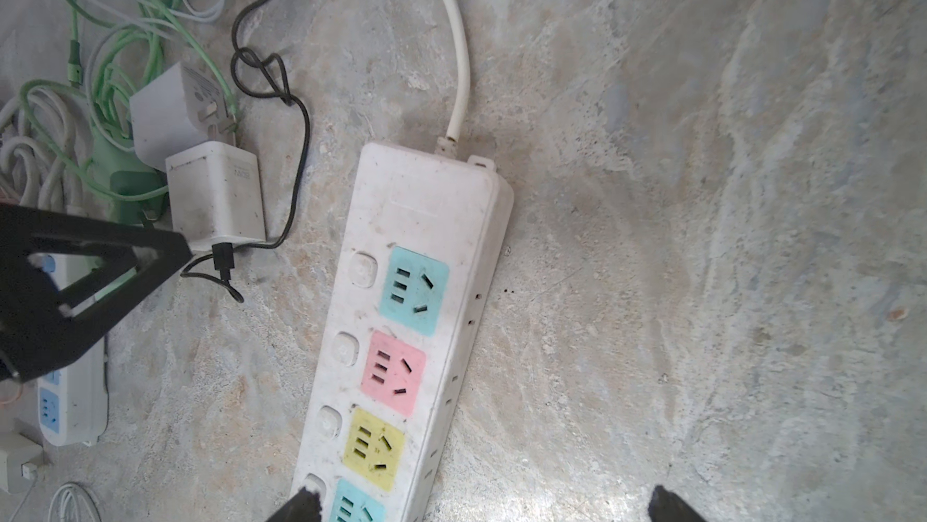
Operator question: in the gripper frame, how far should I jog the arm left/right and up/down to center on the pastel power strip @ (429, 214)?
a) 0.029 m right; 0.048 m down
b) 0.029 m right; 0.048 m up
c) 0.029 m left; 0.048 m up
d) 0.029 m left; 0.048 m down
c)
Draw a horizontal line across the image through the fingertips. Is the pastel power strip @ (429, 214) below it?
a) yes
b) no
b)
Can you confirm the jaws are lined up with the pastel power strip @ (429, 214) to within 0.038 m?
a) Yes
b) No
b)
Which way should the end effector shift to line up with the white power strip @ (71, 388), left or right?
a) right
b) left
b)
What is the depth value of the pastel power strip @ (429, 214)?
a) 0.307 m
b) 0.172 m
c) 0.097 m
b)
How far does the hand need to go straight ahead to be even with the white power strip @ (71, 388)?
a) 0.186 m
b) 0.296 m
a)
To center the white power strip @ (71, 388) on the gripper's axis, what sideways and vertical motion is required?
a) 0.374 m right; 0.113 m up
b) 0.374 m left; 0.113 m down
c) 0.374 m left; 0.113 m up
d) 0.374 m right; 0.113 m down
b)
